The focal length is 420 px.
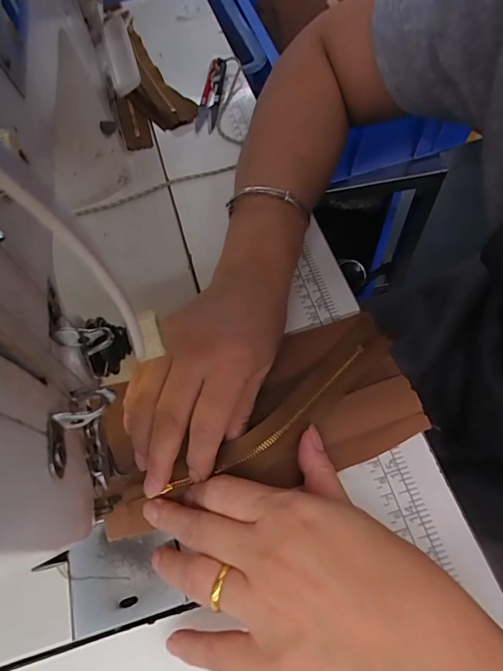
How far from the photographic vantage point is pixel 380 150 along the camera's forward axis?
703mm

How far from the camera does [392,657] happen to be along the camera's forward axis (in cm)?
17.2

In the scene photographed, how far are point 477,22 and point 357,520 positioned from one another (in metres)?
0.294

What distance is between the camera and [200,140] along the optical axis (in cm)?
42.0

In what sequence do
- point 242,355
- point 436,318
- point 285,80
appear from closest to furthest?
point 242,355
point 285,80
point 436,318

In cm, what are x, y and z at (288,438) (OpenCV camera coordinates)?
(2.4, 6.5, 26.6)

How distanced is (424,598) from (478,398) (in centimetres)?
31.1

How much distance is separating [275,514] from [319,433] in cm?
7.6

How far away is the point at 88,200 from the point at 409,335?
14.20 inches

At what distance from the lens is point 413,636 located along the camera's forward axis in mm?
173

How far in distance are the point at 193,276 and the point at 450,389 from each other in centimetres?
29.9

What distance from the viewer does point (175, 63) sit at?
58.3cm

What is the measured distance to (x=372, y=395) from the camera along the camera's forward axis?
0.896ft

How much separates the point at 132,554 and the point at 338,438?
14.4 centimetres

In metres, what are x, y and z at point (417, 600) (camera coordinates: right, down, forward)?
(0.071, 0.114, 0.180)

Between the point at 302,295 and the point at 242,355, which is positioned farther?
the point at 302,295

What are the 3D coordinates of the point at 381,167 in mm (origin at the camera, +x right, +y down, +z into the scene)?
(227, -292, 726)

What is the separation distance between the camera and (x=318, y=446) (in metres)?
0.259

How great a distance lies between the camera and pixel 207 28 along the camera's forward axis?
1.812 ft

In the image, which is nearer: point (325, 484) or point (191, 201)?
point (325, 484)

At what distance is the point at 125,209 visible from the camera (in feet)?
1.234

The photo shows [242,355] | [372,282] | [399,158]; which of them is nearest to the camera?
[242,355]

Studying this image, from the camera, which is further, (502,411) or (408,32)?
(502,411)
